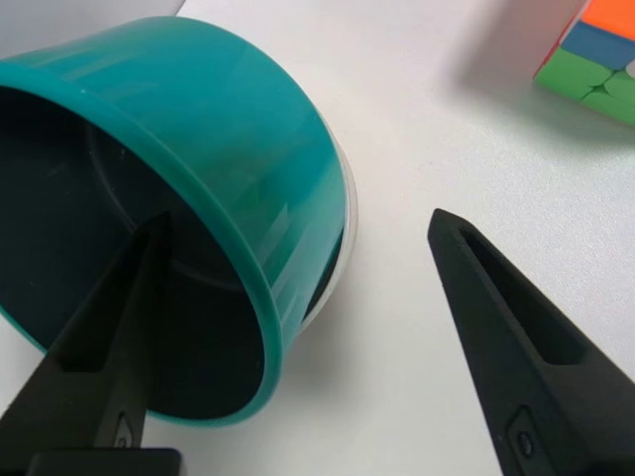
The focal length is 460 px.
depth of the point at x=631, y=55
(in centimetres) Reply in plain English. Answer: That's 14.1cm.
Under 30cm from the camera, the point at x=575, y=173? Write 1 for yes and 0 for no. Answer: 1
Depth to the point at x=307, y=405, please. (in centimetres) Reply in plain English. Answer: 23.9cm from the camera.
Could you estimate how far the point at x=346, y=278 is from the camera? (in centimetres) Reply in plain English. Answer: It's 23.2cm away.
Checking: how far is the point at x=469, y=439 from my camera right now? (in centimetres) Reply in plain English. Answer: Roughly 22.1cm from the viewpoint.
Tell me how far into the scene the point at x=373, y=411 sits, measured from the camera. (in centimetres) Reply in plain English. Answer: That's 23.1cm.
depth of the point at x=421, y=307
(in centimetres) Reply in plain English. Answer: It's roughly 22.4cm from the lens.
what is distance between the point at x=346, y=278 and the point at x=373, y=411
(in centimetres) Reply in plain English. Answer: Roughly 6.7cm in a straight line.
